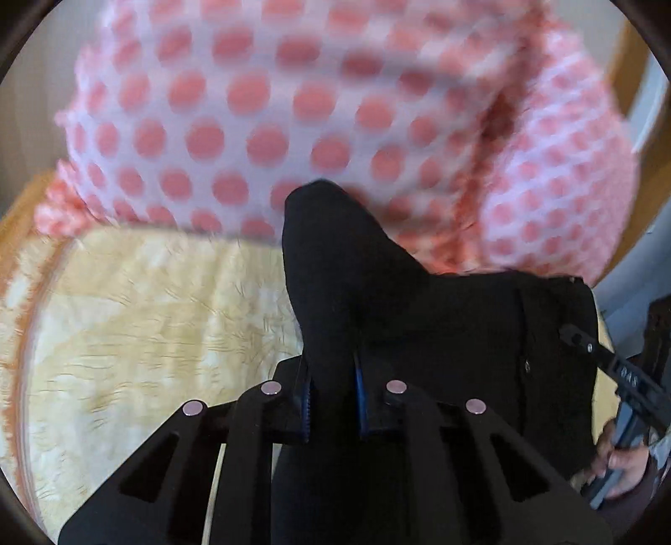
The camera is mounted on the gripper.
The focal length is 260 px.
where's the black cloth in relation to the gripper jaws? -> the black cloth is held up between the gripper's jaws.
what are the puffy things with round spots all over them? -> polka dot pillows
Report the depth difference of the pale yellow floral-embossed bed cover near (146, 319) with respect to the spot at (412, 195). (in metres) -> -0.066 m
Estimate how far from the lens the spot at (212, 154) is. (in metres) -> 0.160 m
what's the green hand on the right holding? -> the hand isn't green, it's a bare skin-toned hand, and it's holding another gripper tool
